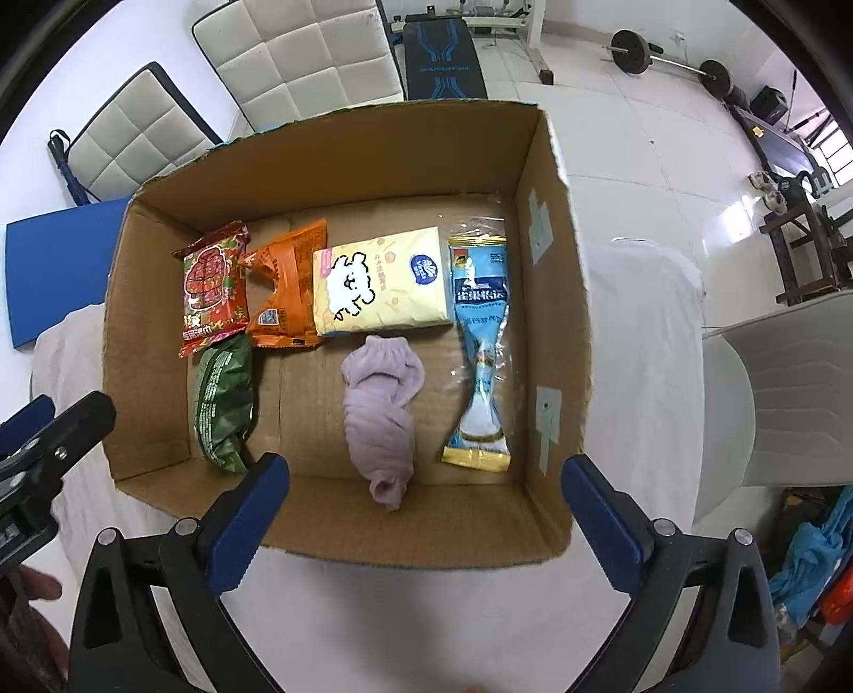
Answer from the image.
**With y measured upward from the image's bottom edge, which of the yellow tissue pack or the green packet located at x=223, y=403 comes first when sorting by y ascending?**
The green packet.

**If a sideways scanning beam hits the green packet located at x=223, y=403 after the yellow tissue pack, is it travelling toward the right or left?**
Left.

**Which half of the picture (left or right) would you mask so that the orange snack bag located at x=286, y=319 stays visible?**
Right.

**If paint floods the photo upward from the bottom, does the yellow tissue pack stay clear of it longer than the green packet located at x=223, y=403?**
Yes.

